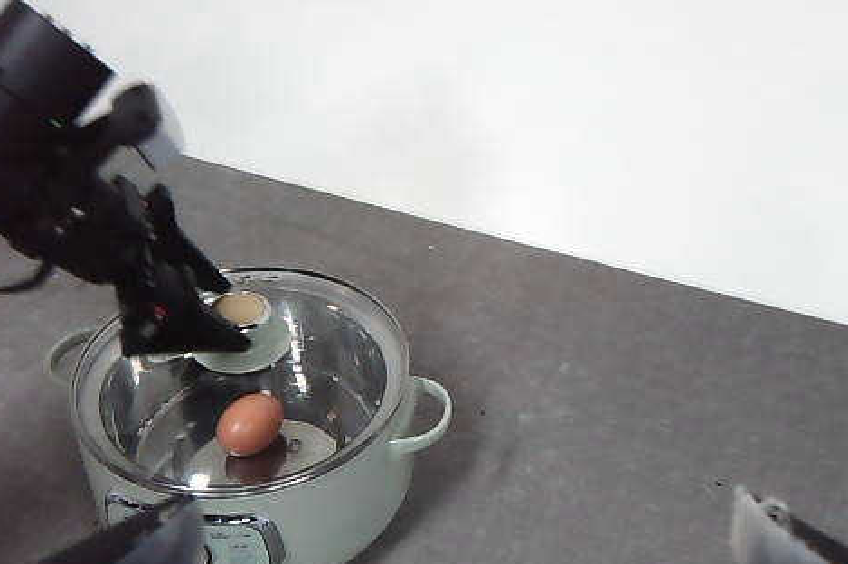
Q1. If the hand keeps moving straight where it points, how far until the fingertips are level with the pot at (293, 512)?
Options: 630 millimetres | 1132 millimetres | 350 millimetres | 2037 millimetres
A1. 350 millimetres

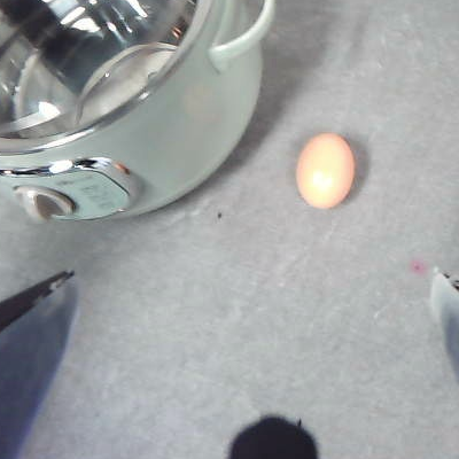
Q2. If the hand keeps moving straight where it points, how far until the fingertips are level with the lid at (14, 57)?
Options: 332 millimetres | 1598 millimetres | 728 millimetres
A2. 332 millimetres

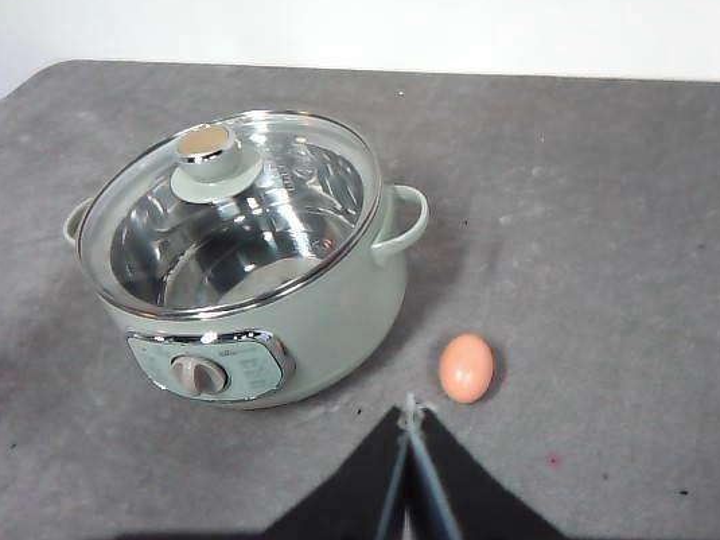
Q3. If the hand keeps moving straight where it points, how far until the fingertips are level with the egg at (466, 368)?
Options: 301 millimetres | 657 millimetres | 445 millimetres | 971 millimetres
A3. 301 millimetres

